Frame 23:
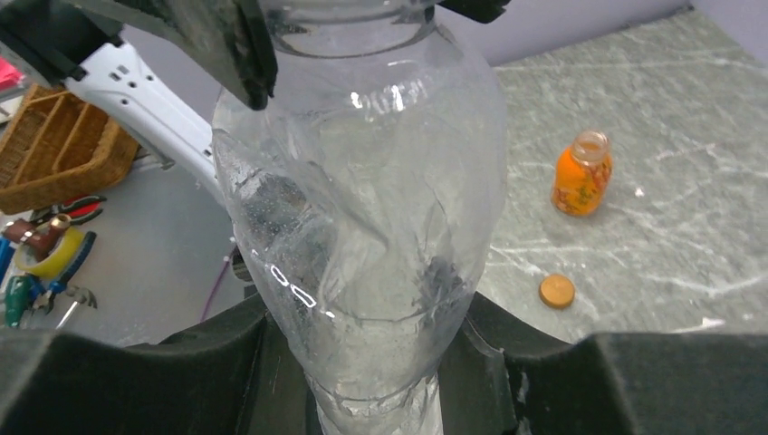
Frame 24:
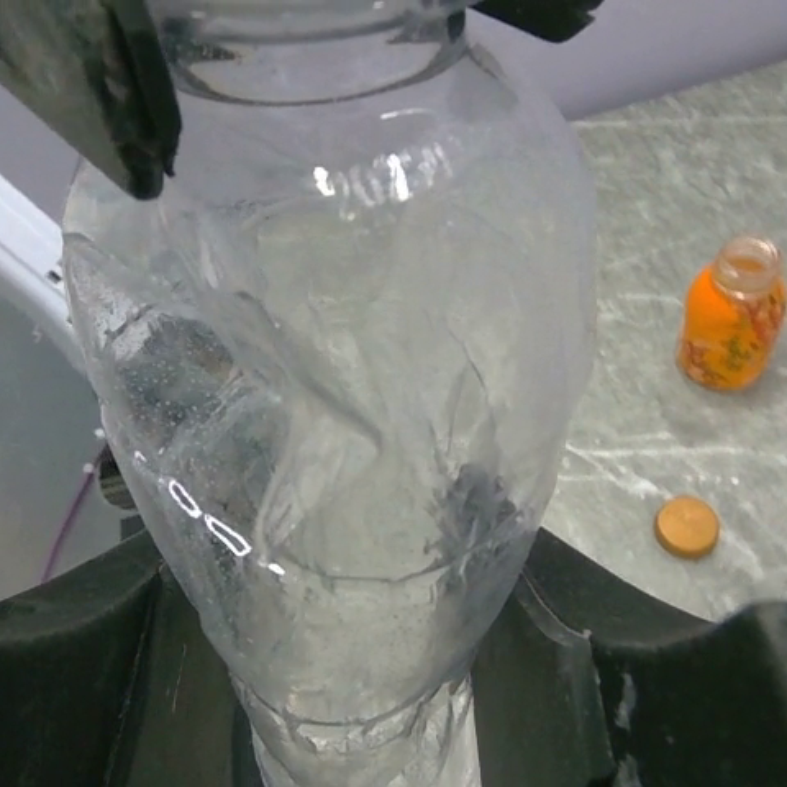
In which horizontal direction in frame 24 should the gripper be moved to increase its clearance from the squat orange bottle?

left

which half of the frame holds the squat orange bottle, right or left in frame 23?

right

